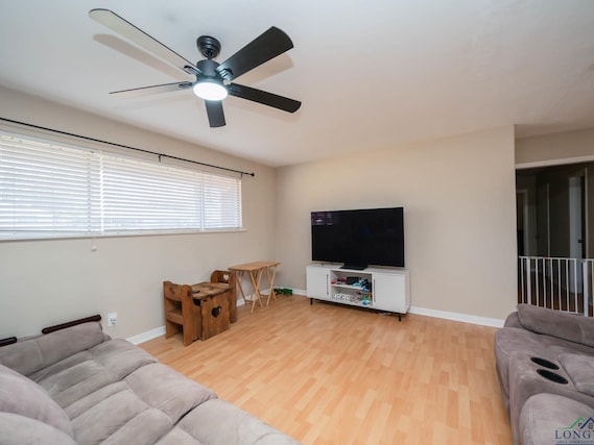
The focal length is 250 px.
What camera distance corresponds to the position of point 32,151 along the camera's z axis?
212cm

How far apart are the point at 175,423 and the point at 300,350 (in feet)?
5.20

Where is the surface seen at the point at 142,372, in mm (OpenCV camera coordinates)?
(-914, 886, 1475)

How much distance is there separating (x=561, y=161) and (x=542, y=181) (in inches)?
116

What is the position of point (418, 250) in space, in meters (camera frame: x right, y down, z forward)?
(1.67, 0.39, 3.54)

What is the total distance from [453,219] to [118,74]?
3.79 m

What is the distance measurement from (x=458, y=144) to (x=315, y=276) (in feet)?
8.61

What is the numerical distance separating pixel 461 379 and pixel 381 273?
147cm

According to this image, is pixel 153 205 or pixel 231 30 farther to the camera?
pixel 153 205

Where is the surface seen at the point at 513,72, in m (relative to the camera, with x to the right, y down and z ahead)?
(1.61, -1.12, 1.92)

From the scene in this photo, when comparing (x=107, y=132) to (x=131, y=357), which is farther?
(x=107, y=132)

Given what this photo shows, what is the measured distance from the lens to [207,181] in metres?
3.61

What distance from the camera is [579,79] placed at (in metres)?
2.05

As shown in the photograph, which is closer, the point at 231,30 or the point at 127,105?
the point at 231,30

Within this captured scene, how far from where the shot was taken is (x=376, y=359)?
2.40m

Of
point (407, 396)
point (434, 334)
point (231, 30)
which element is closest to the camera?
point (231, 30)

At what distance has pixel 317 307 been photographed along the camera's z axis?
12.7 feet

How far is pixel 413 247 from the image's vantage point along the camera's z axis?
3.56 metres

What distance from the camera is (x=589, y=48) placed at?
65.9 inches

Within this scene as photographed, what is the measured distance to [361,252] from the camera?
3701 millimetres

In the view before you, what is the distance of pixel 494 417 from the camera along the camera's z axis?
5.47 ft

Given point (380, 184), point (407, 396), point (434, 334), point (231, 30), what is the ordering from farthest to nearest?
point (380, 184) > point (434, 334) > point (407, 396) > point (231, 30)

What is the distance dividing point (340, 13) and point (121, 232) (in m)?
2.76
